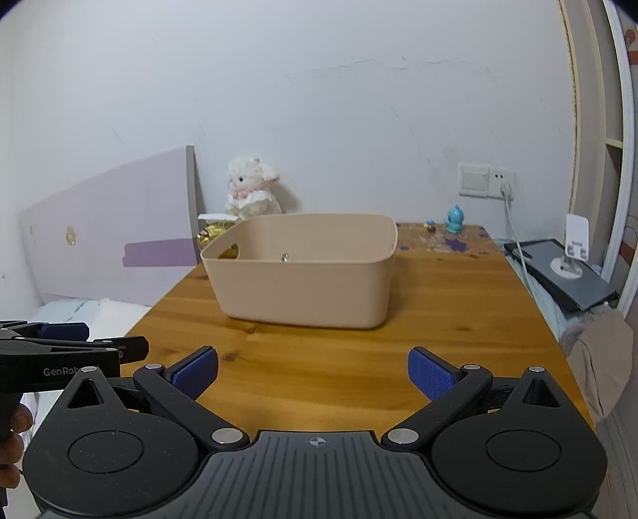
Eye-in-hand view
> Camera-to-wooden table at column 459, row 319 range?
16.9 inches
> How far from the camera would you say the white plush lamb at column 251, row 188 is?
29.5 inches
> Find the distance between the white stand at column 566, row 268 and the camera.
22.5 inches
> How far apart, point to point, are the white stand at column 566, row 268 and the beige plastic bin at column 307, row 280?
26.9 inches
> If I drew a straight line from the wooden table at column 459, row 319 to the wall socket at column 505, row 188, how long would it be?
20.7 inches
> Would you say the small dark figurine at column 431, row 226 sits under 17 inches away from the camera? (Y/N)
N
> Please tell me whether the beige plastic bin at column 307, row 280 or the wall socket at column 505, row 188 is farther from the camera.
the wall socket
